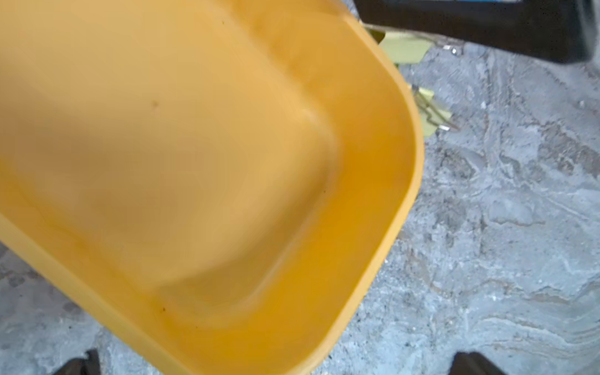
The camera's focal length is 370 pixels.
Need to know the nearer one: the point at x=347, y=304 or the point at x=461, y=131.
point at x=347, y=304
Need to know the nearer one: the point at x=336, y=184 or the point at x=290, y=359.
point at x=290, y=359
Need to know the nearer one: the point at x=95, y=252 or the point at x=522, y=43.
point at x=522, y=43
